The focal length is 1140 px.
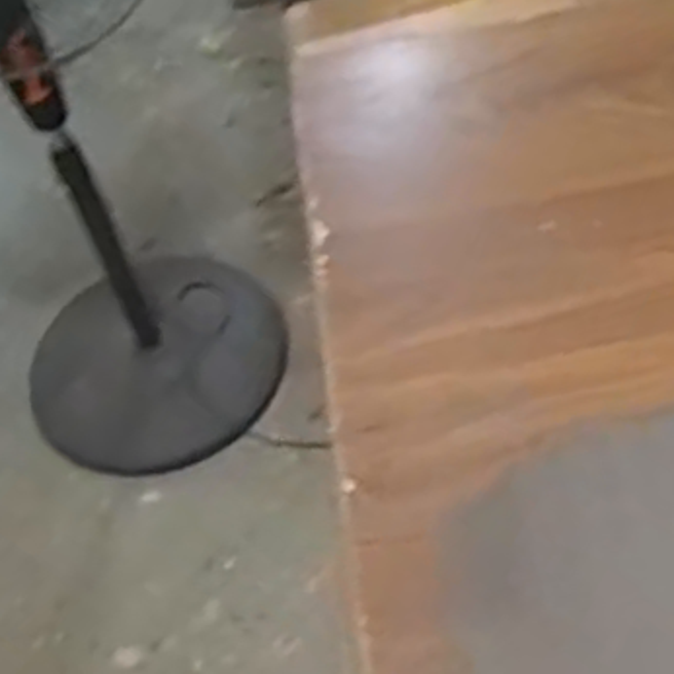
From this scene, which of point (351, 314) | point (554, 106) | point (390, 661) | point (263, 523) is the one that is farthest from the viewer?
point (263, 523)

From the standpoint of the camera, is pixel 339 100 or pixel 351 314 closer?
pixel 351 314

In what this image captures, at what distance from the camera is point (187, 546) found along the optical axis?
1481 mm

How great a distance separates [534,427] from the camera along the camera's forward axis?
0.51 meters

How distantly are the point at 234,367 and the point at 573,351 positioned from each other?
1057 millimetres

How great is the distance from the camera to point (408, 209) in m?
0.60

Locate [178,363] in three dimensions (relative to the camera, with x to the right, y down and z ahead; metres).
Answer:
(-0.221, 0.036, 1.590)

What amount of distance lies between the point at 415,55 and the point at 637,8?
136 mm

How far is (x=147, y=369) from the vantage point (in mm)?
1598

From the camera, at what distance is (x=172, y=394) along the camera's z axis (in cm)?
157.9

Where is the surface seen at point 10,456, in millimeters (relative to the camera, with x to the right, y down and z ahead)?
(-457, 167, 1608)

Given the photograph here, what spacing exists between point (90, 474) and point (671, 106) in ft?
3.71

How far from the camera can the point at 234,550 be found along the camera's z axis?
4.772 feet

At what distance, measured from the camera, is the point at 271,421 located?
5.125 ft

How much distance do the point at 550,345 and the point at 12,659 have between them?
1082 mm

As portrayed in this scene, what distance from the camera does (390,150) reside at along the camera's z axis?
623 millimetres

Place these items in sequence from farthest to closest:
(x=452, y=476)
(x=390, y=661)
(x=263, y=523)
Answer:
(x=263, y=523)
(x=452, y=476)
(x=390, y=661)

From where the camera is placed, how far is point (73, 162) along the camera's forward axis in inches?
53.07

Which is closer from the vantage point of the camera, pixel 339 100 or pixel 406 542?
pixel 406 542

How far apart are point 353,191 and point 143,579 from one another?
97.1 centimetres

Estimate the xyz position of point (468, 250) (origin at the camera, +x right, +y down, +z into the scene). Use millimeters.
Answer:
(66, -44, 572)

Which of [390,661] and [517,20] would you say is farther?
[517,20]

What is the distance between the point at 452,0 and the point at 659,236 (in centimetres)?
24.7
